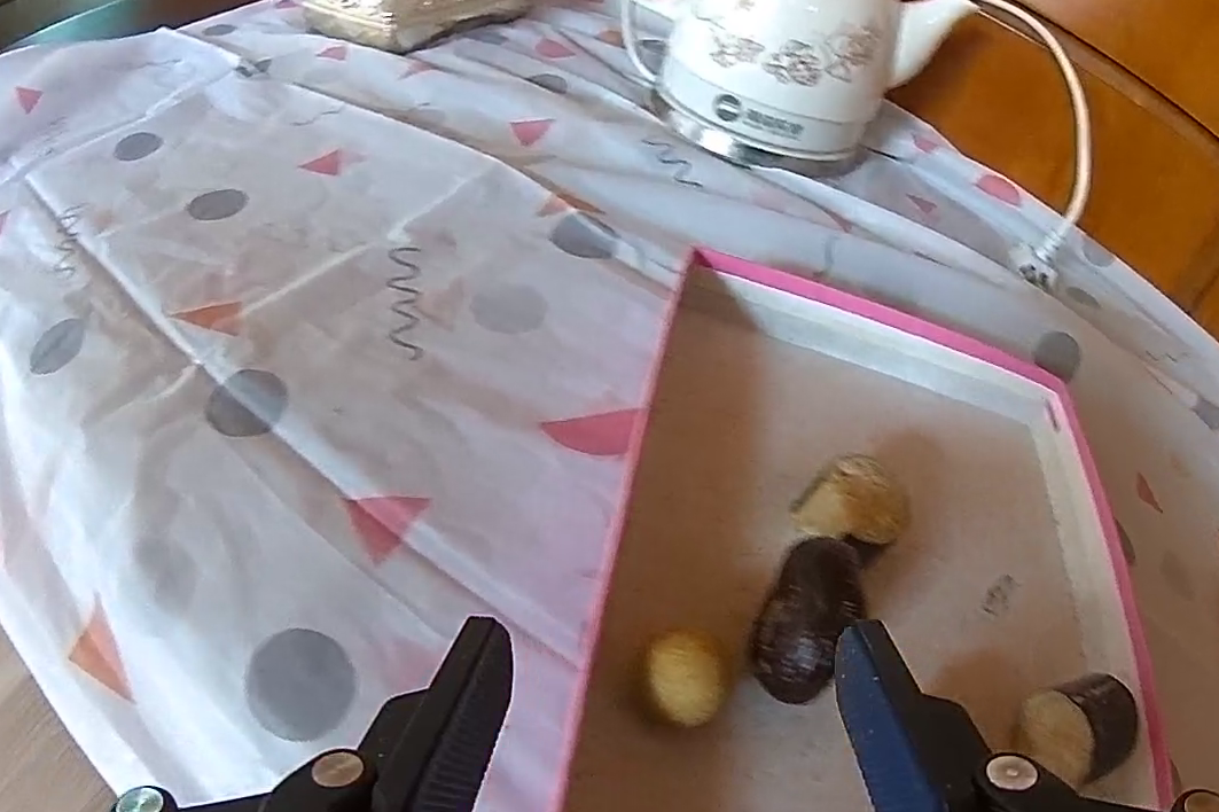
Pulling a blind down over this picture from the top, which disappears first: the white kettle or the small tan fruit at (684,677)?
The white kettle
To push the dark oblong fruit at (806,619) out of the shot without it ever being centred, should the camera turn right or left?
Left
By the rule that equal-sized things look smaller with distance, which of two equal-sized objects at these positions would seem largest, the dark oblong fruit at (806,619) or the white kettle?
The dark oblong fruit
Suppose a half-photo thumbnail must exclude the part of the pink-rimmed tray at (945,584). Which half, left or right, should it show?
Left
